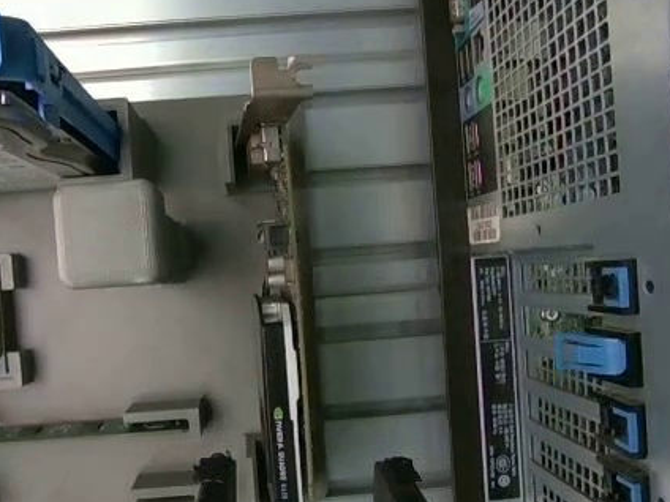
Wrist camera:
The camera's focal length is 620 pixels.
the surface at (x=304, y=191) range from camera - 31.8 centimeters
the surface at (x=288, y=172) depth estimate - 23.0 centimeters
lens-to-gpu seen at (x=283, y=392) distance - 23.3 centimeters
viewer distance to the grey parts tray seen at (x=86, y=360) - 29.8 centimeters
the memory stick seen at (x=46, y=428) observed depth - 28.3 centimeters
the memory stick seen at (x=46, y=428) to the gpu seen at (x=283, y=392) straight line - 13.4 centimeters
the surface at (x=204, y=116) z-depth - 30.9 centimeters
